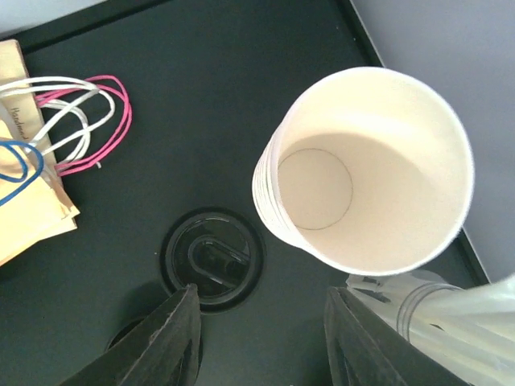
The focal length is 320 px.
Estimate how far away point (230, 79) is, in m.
0.350
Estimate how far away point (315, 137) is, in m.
0.212
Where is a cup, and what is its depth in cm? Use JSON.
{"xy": [364, 178], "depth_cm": 21.6}
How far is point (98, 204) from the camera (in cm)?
32.8
